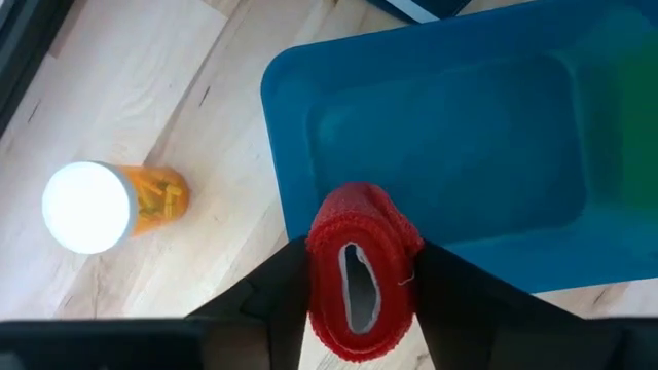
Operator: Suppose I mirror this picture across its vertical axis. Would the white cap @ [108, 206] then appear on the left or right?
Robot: right
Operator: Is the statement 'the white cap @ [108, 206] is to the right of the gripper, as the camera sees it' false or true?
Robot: false
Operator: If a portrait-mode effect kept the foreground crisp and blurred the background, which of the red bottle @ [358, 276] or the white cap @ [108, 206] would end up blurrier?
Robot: the white cap
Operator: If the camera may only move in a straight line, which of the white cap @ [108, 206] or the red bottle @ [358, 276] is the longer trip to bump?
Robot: the white cap
